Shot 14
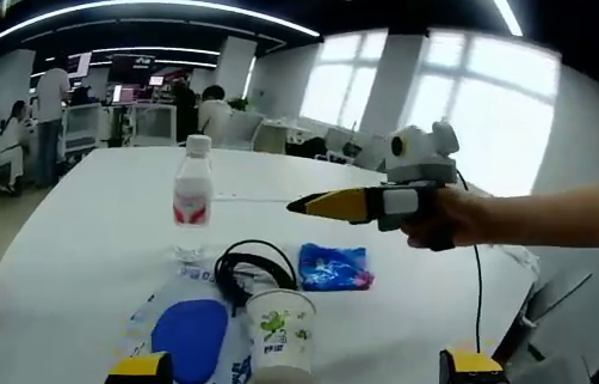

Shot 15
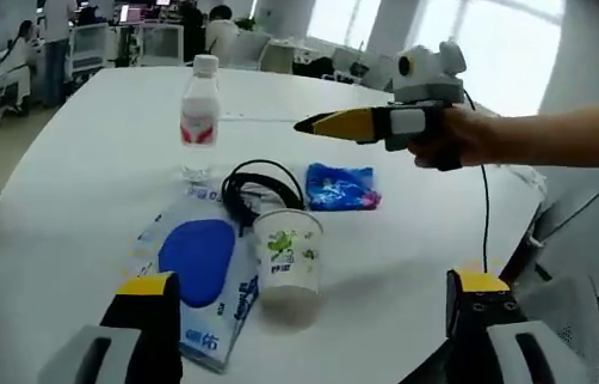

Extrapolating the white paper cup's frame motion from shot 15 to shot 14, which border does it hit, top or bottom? bottom
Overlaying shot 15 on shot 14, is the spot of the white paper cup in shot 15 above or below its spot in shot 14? above
